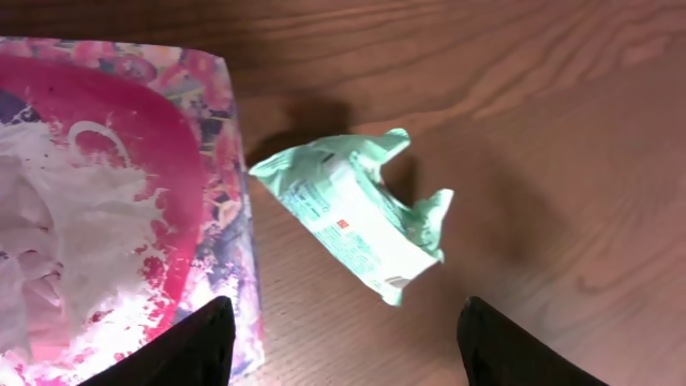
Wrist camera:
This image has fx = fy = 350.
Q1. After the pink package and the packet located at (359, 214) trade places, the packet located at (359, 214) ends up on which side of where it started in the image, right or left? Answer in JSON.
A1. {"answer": "left"}

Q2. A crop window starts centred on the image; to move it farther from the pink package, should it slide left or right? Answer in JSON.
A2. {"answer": "right"}

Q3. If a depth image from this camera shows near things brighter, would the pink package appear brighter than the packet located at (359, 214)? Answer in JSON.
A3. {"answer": "yes"}

